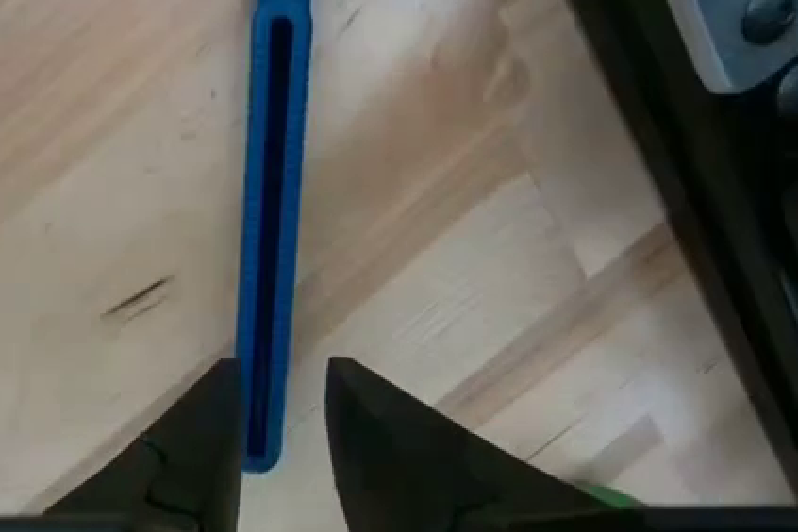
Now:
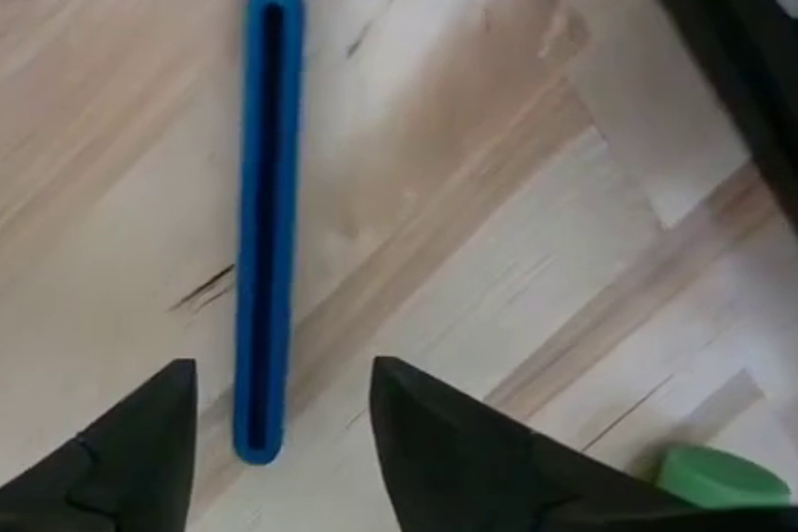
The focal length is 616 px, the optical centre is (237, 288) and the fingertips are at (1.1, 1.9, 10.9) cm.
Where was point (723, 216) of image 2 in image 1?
[641, 266]
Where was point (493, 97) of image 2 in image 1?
[436, 134]
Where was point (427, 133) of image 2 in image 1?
[372, 163]
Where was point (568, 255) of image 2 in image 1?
[498, 293]
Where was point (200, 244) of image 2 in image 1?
[137, 253]
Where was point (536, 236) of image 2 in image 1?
[469, 272]
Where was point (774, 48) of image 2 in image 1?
[692, 118]
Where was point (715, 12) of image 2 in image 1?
[645, 77]
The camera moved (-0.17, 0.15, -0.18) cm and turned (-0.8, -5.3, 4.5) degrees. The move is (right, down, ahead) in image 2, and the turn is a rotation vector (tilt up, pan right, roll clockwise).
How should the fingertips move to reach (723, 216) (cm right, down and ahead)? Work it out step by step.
In image 1: (641, 266)
Lens distortion: small
With the camera's turn undone = (641, 266) rotated by (0.8, 5.3, -4.5) degrees = (725, 219)
Shift in y = 219 - 216 = 3 px, too small to triangulate
Depth by eye ≈ 12.8 cm
Right of the camera ≈ 10.3 cm
Down from the camera ≈ -1.5 cm
Offset = (right, down, depth) - fingertips = (10.3, -1.5, 12.8) - (1.1, 1.9, 10.9) = (9.2, -3.4, 1.9) cm
Between the fingers? no
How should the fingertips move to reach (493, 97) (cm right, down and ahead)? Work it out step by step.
In image 1: (436, 134)
Lens distortion: small
With the camera's turn undone = (436, 134) rotated by (0.8, 5.3, -4.5) degrees = (488, 101)
Shift in x = 488 - 493 = -5 px, too small to triangulate
Depth by eye ≈ 11.5 cm
Right of the camera = (x - centre x) · depth / focal length = (493 - 237) · 11.5 / 616 = 4.8 cm
Down from the camera = (y - centre y) · depth / focal length = (97 - 288) · 11.5 / 616 = -3.6 cm
Offset = (right, down, depth) - fingertips = (4.8, -3.6, 11.5) - (1.1, 1.9, 10.9) = (3.7, -5.5, 0.6) cm
Between the fingers? no
